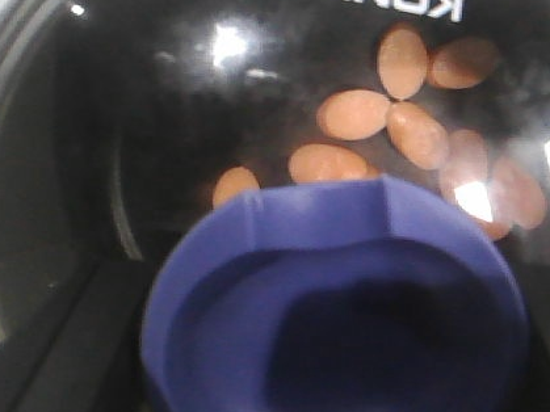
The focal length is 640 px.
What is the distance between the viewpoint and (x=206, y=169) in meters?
0.23

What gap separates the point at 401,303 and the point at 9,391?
52 millimetres

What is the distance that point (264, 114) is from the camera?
22.4 centimetres

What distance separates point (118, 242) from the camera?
0.767ft

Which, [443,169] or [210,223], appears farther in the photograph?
[443,169]

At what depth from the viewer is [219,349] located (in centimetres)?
9.7

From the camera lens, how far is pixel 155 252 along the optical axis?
9.40 inches

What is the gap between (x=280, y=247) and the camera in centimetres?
9.1

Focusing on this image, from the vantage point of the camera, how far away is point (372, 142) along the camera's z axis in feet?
0.72

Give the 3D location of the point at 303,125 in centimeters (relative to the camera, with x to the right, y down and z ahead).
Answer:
(1.0, -2.8, 22.3)

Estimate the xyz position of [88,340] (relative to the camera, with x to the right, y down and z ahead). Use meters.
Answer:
(-0.025, 0.018, 0.090)

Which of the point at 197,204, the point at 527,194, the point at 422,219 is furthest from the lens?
the point at 197,204

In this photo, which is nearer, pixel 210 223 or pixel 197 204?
pixel 210 223

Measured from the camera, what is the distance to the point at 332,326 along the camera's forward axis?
0.315 feet

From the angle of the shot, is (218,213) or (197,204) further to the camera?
(197,204)

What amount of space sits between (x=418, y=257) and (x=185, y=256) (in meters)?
0.03

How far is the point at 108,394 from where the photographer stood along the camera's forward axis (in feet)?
0.28

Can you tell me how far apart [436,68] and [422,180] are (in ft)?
0.13

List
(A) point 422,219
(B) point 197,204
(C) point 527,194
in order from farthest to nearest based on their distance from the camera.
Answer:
(B) point 197,204
(C) point 527,194
(A) point 422,219

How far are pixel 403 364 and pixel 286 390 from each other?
0.02m

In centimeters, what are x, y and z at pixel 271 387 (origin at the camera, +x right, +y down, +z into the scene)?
(0.0, 2.7, 9.8)

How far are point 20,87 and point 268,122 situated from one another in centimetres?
9.4
